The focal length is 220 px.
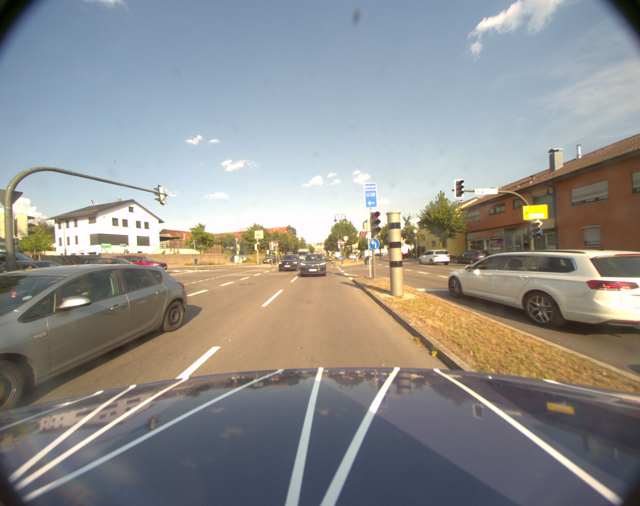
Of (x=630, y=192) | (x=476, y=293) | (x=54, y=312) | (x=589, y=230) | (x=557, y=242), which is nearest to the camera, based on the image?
(x=54, y=312)

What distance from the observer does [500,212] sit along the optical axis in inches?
972

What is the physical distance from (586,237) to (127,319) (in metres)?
26.4

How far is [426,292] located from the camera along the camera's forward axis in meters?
9.04

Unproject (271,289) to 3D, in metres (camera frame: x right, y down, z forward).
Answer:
(-2.37, 1.66, 10.85)

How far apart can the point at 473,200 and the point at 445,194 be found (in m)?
9.26

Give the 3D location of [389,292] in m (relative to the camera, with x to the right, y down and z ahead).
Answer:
(2.58, 1.38, 8.47)

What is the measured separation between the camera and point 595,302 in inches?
137

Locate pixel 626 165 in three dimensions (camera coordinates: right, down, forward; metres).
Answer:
(19.21, -5.66, 14.15)

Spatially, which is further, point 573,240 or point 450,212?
point 450,212

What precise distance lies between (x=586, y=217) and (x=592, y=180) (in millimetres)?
2612

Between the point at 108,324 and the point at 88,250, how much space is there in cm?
4929

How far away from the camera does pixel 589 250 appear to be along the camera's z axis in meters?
16.4

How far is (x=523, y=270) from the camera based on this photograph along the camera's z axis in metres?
6.37

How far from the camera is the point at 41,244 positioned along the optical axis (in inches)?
993

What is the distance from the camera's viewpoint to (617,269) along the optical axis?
364 centimetres

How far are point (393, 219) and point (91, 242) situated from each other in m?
50.6

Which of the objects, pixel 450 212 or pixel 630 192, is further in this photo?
pixel 450 212

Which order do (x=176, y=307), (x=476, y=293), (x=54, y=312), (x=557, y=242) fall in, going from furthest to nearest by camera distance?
(x=557, y=242) → (x=476, y=293) → (x=176, y=307) → (x=54, y=312)

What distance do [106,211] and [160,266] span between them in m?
28.4

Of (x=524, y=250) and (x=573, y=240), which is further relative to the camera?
(x=524, y=250)

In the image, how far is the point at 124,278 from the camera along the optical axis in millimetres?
3900

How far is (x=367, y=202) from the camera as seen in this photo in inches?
449
